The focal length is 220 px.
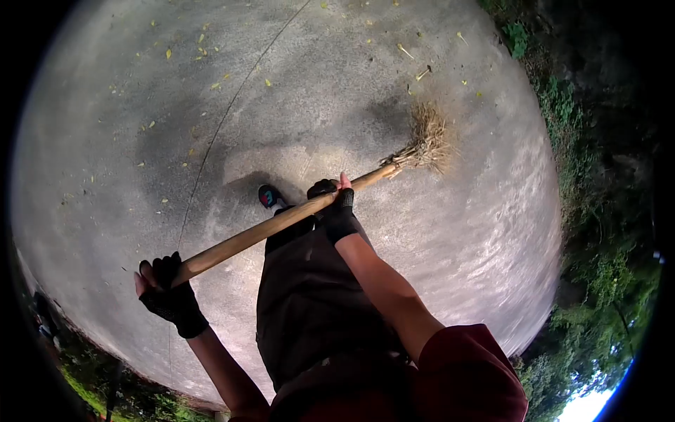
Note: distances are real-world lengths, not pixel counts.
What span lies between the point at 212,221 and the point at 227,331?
0.947 metres

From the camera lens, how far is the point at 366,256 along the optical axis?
41.5 cm

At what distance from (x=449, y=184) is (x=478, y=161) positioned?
1.198ft

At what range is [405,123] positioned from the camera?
1.178 meters

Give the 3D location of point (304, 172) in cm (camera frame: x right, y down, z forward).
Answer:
(-18.2, -18.7, 113.0)

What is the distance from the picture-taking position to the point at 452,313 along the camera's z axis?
216.6 centimetres

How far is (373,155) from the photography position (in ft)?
3.905

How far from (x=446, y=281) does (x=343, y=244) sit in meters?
1.853

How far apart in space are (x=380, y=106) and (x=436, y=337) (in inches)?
45.49

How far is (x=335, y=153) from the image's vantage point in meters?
1.140

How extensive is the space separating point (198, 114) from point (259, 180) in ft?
1.650

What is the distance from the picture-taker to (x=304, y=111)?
3.353 ft

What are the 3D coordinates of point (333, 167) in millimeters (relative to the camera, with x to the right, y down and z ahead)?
(-26, -213, 1158)

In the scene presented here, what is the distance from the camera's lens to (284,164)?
108.9 cm

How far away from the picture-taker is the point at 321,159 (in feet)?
3.705

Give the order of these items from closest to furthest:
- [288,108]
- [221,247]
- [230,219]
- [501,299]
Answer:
[221,247] → [288,108] → [230,219] → [501,299]

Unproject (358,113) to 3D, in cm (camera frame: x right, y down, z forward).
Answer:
(10.5, -51.0, 109.2)

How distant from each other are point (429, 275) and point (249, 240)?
1.754 m

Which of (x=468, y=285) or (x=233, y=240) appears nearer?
(x=233, y=240)

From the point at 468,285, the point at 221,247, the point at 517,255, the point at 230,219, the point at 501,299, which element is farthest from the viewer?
the point at 501,299

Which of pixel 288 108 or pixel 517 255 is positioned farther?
pixel 517 255

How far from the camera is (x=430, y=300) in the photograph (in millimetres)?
1933

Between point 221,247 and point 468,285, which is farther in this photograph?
point 468,285
